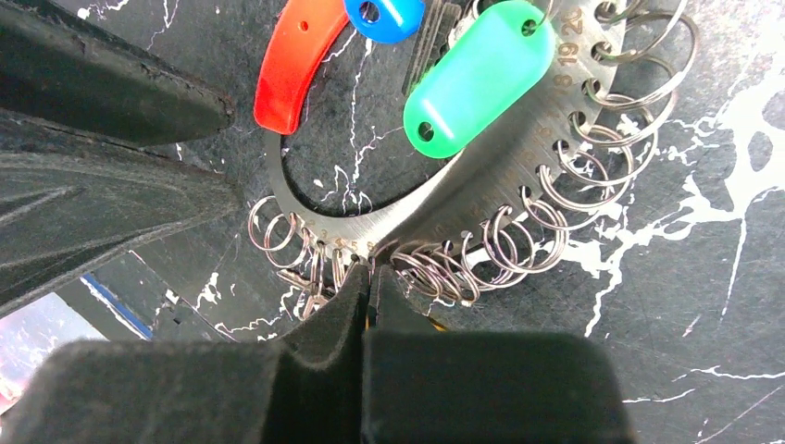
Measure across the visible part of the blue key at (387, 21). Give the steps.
Real size ≈ 1.9 cm
Edges: (351, 21), (420, 21)
Apparent size = 420 − 351 = 69 px
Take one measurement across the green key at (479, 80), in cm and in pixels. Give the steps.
Real size ≈ 2.1 cm
Edges: (449, 50), (507, 108)
Apparent size = √((507 − 449)² + (108 − 50)²) = 82 px
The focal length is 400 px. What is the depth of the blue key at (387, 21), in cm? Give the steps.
Depth = focal length × real size ÷ apparent size = 400 × 1.9 ÷ 69 = 11.0 cm
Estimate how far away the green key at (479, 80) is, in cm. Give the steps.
Depth = focal length × real size ÷ apparent size = 400 × 2.1 ÷ 82 = 10.2 cm
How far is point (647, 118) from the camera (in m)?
0.101
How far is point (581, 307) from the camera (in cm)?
13.3
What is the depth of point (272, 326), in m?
0.212
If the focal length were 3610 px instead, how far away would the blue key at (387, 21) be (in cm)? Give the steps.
Depth = focal length × real size ÷ apparent size = 3610 × 1.9 ÷ 69 = 99.4 cm
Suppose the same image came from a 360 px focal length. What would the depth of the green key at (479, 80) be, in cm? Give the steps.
Depth = focal length × real size ÷ apparent size = 360 × 2.1 ÷ 82 = 9.2 cm
